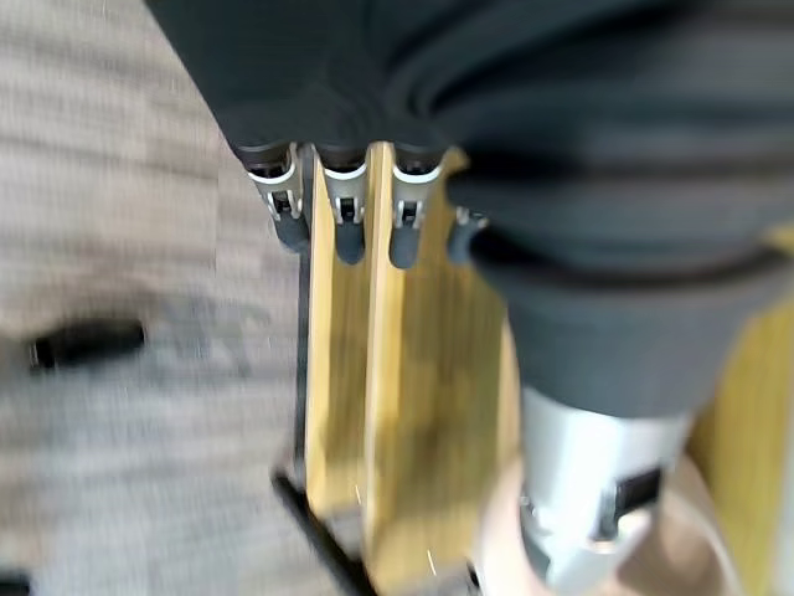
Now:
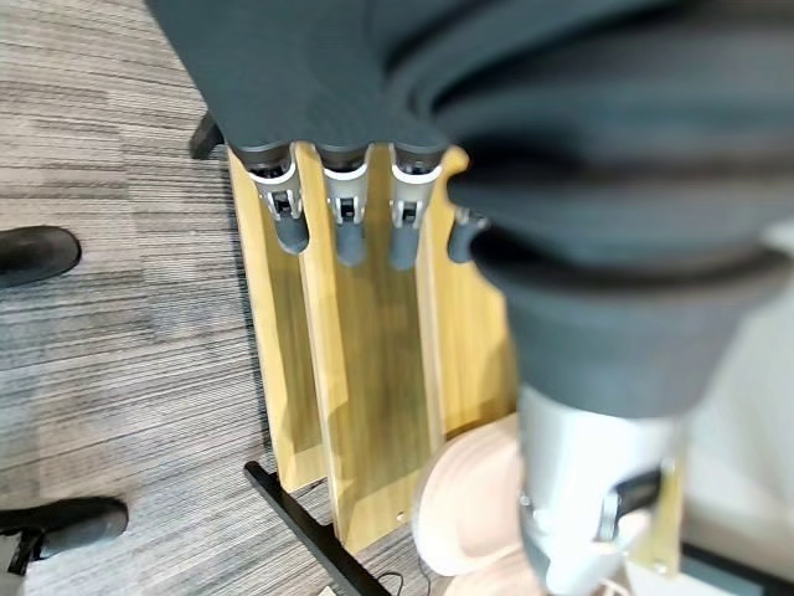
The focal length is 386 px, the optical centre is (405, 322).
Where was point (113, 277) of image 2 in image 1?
[187, 264]
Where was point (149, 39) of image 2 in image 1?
hidden
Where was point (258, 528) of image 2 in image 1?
[274, 544]
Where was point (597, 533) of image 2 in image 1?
on the gripper
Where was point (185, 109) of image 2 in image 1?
hidden
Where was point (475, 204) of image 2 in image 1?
on the gripper
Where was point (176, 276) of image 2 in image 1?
[244, 272]
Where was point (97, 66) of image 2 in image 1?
hidden
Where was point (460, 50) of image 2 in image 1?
on the gripper
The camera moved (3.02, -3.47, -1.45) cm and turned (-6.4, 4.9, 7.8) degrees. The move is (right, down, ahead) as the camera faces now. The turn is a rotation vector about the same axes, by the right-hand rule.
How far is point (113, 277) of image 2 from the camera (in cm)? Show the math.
In image 1: (187, 264)
Lens distortion: small
Corrected for the turn = (187, 264) rotated by (6.4, -4.9, -7.8) degrees = (127, 250)
Parallax in y = 250 − 277 = -27 px
Pixels from centre = 250 − 322 = -72 px
Depth = (focal length × move down − pixels from centre × move ahead) ÷ parallax = (386 × (-3.47) − (-72) × (-1.45)) ÷ (-27) = (-1339.42 − 104.4) ÷ (-27) = -1443.82 ÷ (-27) = 53.5 cm
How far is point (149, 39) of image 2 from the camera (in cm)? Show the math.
In image 1: hidden, so can't triangulate
Depth ≈ 52.6 cm
